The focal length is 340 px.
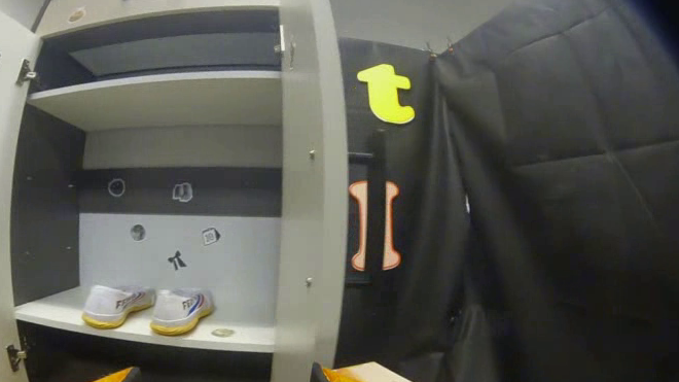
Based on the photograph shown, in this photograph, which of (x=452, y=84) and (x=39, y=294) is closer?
(x=39, y=294)

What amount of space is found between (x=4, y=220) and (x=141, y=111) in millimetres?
360

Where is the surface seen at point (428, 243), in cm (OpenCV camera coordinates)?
(31.6, 19.0, 110.5)

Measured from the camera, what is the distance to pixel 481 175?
1.013m

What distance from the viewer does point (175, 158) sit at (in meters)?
0.652

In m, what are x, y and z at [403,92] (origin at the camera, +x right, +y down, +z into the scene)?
(0.270, -0.426, 1.210)

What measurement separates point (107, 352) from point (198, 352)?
226mm

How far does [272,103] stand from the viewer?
0.598 meters

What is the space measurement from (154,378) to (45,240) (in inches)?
15.92

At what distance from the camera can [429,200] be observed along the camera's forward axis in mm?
1142

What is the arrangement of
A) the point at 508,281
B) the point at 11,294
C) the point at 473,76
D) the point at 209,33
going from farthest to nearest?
the point at 473,76, the point at 508,281, the point at 209,33, the point at 11,294

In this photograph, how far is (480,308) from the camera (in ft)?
3.080

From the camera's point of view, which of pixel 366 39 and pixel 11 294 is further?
pixel 366 39

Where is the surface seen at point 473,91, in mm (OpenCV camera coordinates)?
(499, -399, 1051)

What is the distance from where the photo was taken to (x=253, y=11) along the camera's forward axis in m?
0.511

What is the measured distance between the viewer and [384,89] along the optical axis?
1190 millimetres

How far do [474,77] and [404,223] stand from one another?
2.105ft

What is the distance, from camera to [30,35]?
1.140ft

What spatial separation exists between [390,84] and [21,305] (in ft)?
4.365

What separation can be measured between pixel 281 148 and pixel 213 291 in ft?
1.264

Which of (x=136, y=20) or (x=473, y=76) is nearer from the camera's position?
(x=136, y=20)

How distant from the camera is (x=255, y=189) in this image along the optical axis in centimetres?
68.6

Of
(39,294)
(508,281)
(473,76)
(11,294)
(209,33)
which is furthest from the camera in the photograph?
(473,76)
